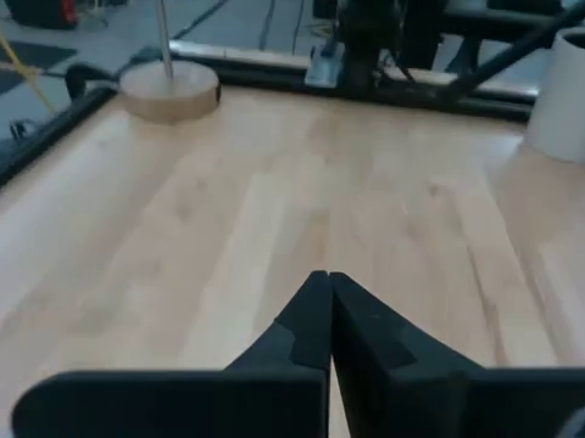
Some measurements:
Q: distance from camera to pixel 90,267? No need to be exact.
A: 14 in
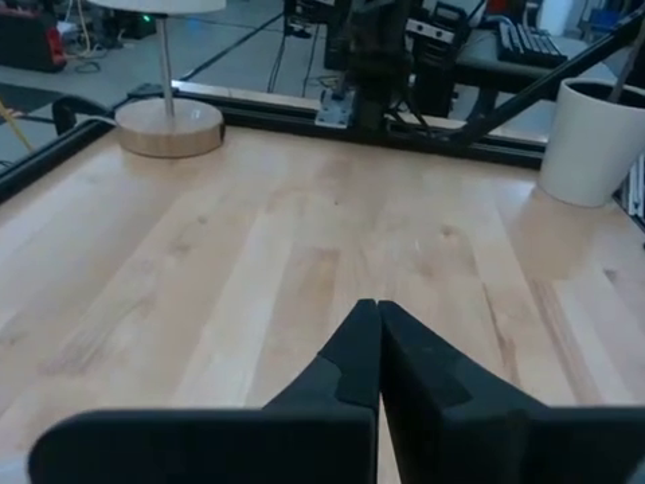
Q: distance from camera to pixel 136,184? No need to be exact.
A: 20 in
